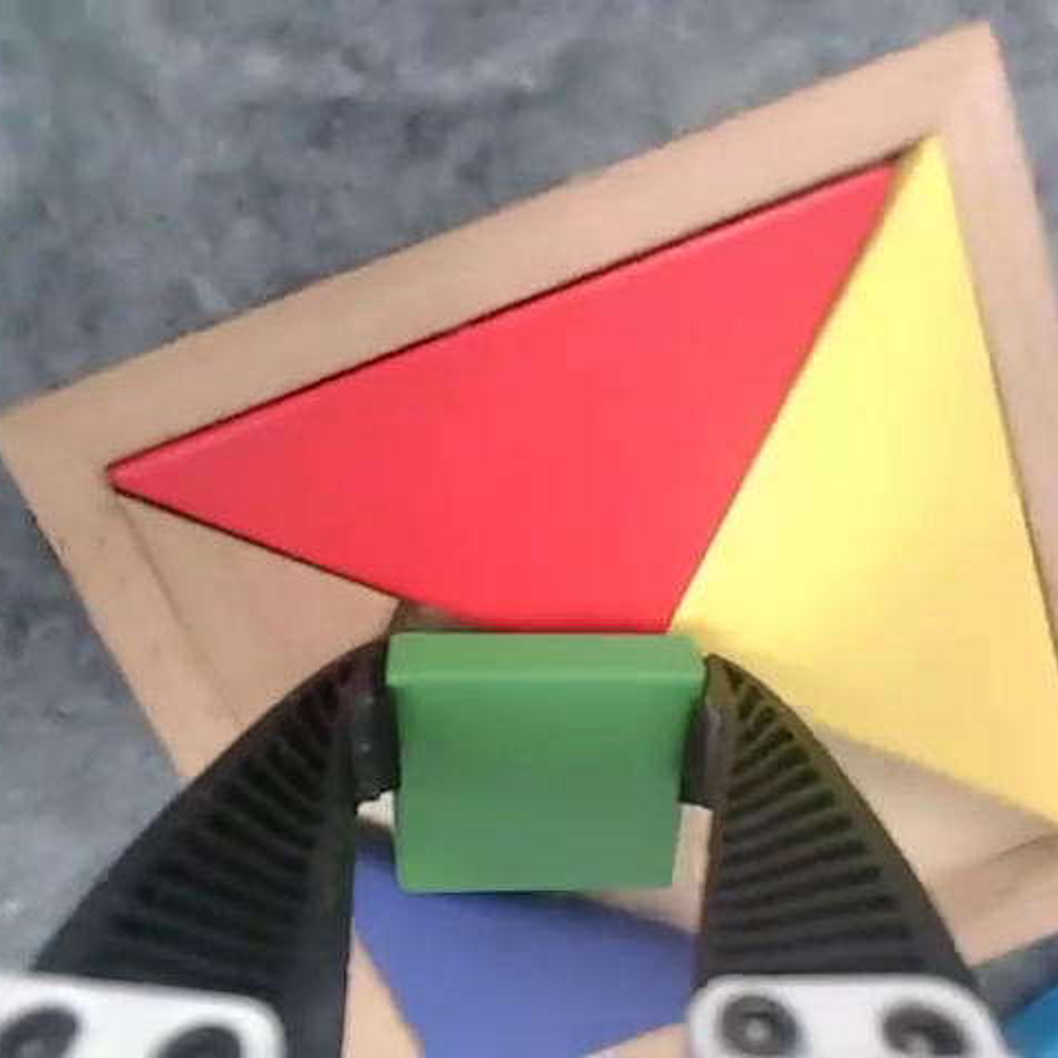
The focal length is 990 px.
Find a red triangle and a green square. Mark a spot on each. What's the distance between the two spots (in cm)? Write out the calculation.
Red triangle: pixel (534, 468), depth ~ 11.7 cm
Green square: pixel (538, 739), depth ~ 11.5 cm
Offset in the image plane ~ 3.1 cm
Depth offset = 11.7 - 11.5 = 0.2 cm
Total distance = sqrt(offset in the image plane**2 + depth offset**2) = sqrt(3.1**2 + 0.2**2) = 3.1 cm
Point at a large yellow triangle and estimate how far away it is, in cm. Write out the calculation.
Position in the image: (867, 578)
Edge pixels: (706, 555), (1014, 485)
Size in the image = sqrt((1014 - 706)**2 + (555 - 485)**2) = 316 px
True size ~ 3.9 cm
Distance = focal length * true size / size in the image = 990 * 3.9 / 316 = 12.2 cm
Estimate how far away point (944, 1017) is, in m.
0.074
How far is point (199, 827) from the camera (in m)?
0.091
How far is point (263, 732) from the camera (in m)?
0.102
